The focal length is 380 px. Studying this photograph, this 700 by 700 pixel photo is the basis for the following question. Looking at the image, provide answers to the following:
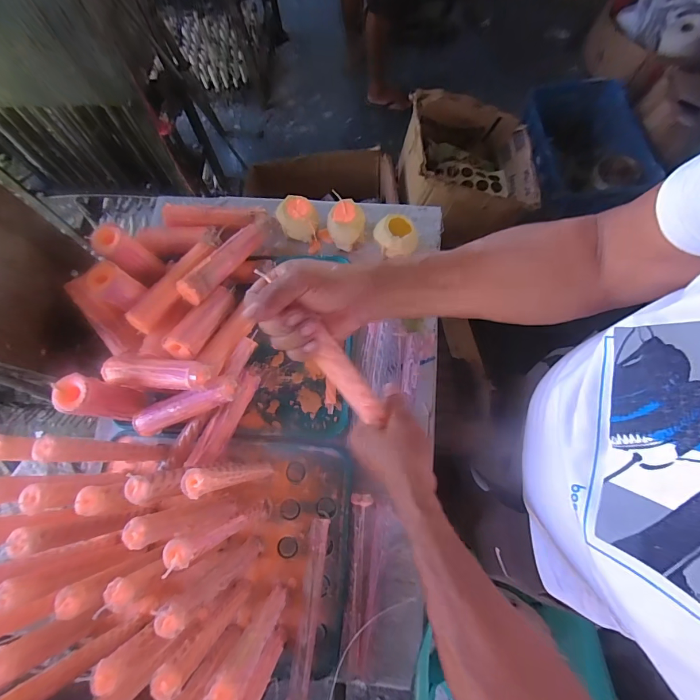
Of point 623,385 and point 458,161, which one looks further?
point 458,161

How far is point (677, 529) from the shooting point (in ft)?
0.706

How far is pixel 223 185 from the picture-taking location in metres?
1.620

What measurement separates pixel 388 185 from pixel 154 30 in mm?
699

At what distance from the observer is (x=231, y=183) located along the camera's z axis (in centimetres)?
165.8

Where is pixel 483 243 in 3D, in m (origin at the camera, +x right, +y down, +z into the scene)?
(0.134, -0.106, 0.385)

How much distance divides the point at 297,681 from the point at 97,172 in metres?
1.459

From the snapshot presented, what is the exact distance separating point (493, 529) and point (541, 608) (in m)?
0.263

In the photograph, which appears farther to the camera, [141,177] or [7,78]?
[141,177]

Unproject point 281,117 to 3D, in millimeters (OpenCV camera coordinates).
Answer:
(-309, -1046, 1727)

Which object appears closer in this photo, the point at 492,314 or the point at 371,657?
the point at 492,314

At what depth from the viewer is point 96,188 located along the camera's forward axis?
4.229 ft

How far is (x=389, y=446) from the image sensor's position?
0.406m

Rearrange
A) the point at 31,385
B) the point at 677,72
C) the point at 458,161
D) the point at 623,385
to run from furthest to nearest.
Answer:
the point at 677,72 > the point at 458,161 > the point at 31,385 > the point at 623,385

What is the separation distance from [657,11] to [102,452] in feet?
7.471

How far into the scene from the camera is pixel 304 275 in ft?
1.125

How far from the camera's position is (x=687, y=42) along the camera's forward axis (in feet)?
4.639

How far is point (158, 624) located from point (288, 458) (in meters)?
0.310

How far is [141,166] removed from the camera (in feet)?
4.044

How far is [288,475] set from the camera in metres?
0.670

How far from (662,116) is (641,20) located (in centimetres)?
51.3

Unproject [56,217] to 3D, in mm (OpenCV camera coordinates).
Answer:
(-1051, -474, 1372)

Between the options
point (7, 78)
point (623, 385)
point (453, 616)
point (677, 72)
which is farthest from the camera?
point (677, 72)
